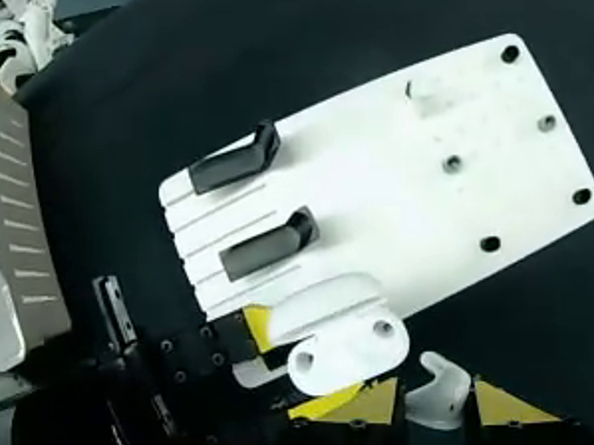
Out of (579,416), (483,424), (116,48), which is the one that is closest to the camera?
(483,424)

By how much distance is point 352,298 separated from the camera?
146 mm

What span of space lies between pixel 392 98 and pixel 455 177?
7.2cm

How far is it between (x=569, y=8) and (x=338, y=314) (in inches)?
12.83

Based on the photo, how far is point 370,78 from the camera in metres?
0.294

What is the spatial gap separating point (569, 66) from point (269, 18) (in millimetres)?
247

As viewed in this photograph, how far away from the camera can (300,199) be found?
28.5 cm

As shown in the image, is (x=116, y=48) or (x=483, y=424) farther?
(x=116, y=48)

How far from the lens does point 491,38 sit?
0.919 feet

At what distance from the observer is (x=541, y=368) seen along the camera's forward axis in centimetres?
25.5

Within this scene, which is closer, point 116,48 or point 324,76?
point 324,76

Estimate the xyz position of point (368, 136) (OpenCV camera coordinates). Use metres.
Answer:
(0.048, -0.059, 0.281)

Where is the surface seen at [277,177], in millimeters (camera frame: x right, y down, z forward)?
(-14, -30, 289)

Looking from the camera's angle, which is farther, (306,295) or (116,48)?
(116,48)

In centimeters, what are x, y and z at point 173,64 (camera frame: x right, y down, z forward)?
(-11.0, -12.7, 32.5)

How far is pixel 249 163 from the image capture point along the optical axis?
0.894 ft

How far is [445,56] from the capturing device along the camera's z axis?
0.906 ft

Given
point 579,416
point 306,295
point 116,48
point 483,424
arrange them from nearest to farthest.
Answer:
1. point 483,424
2. point 306,295
3. point 579,416
4. point 116,48

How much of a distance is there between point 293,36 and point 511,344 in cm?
28.6

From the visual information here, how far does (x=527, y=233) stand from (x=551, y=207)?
0.027 meters

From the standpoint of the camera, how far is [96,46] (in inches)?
13.57

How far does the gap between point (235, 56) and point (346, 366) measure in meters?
0.254

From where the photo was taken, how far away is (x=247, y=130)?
0.306 m
